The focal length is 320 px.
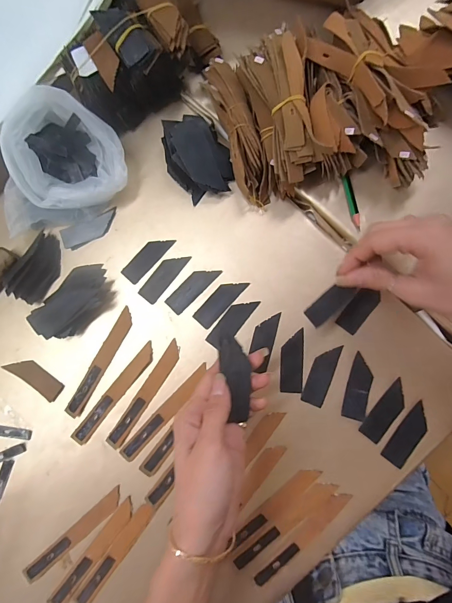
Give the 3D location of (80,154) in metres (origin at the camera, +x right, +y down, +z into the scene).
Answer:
(-0.159, -0.160, 0.354)

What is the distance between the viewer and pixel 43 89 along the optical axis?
304mm

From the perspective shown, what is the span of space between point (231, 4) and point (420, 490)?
63.2 centimetres

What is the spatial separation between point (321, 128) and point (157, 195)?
182 mm

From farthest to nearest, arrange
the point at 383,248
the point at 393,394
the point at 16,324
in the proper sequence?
the point at 16,324 → the point at 393,394 → the point at 383,248

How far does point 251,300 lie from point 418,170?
0.204m

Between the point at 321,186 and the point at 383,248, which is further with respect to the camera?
the point at 321,186

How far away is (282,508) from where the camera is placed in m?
0.320

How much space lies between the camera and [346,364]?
1.079 ft

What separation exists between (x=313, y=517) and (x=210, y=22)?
1.770 feet

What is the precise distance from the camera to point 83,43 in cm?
32.3

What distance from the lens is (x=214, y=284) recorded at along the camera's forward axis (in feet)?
1.146

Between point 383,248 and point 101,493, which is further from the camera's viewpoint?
point 101,493

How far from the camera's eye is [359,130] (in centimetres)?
30.1

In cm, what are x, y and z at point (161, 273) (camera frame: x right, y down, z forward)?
(-7.0, -3.1, 35.6)

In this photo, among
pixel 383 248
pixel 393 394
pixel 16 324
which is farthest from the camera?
pixel 16 324

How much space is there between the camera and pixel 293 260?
1.133 ft

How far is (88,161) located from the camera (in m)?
0.354

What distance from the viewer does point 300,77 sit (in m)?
0.296

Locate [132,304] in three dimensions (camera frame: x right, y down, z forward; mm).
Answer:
(-102, 4, 355)

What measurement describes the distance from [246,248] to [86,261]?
179mm

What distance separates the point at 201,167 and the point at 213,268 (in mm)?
104

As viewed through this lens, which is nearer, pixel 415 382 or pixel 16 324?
pixel 415 382
